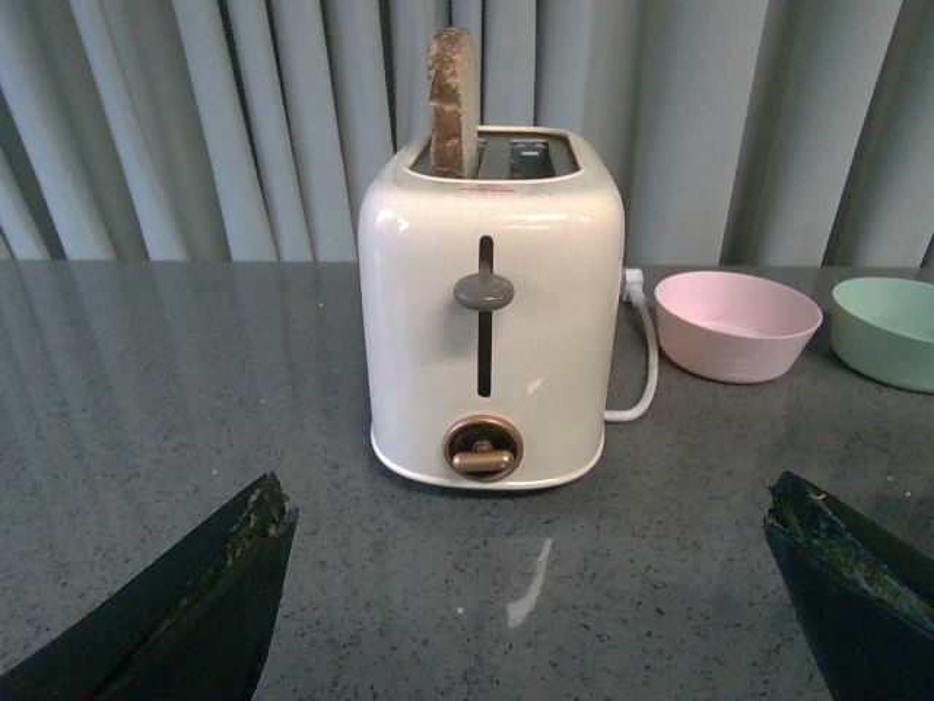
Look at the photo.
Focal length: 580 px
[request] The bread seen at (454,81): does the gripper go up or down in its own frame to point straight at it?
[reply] For pointing at the bread seen at (454,81), the required vertical shift in the gripper frame is up.
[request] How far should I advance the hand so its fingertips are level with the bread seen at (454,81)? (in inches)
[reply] About 9.7 in, forward only.
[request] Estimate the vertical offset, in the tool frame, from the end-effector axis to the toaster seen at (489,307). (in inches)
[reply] The gripper's vertical error to the toaster seen at (489,307), expressed in its own frame, is 1.0 in down.
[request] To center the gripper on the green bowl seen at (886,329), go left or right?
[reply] That's right.
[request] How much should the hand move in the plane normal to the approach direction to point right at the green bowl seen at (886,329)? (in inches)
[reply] It's 10.9 in to the right and 4.3 in down.
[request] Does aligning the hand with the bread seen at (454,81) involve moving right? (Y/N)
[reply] N
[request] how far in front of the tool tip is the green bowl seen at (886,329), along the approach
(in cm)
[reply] Close to 27.1 cm.
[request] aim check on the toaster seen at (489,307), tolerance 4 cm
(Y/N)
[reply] Y
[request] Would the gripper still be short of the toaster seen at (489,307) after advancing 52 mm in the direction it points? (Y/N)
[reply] Y
